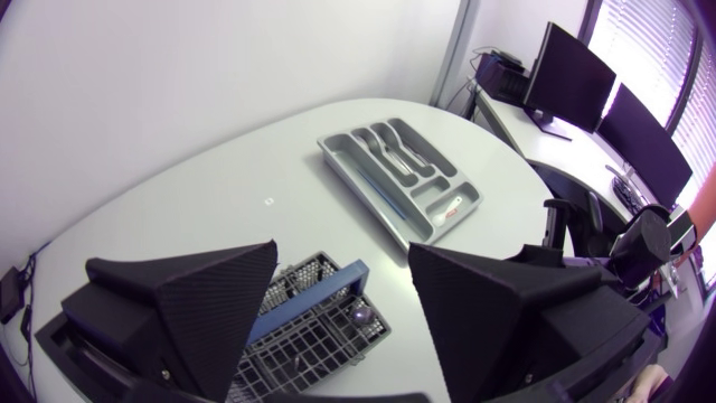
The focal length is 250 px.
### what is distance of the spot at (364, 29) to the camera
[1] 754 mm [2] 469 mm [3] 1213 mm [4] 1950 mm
1

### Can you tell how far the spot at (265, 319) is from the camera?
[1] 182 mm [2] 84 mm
1

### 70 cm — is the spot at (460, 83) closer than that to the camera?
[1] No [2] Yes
1

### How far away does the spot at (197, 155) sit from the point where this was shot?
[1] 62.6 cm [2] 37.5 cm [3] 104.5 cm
1

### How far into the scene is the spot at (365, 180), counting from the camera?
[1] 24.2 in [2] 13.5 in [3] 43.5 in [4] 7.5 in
1

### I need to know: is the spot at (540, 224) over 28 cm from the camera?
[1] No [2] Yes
2

